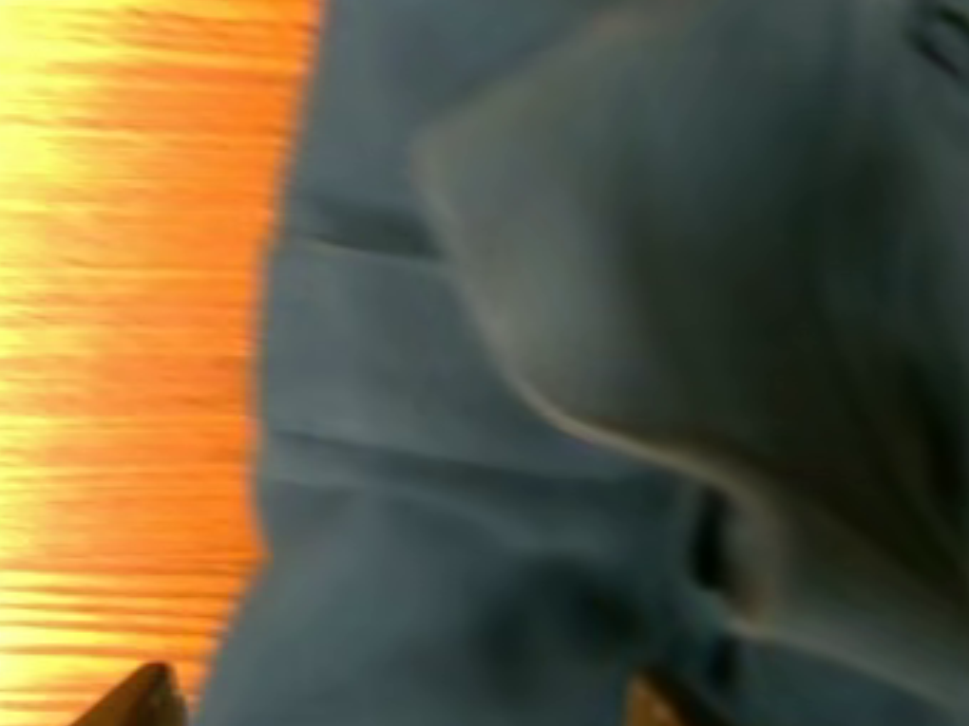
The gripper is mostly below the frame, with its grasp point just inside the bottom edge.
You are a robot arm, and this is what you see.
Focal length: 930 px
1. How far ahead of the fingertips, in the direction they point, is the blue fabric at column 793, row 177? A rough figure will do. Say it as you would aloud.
Fifteen centimetres.
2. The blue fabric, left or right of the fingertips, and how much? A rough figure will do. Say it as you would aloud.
Nine centimetres right.
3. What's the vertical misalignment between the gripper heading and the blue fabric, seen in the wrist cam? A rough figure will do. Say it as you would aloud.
Two centimetres up.
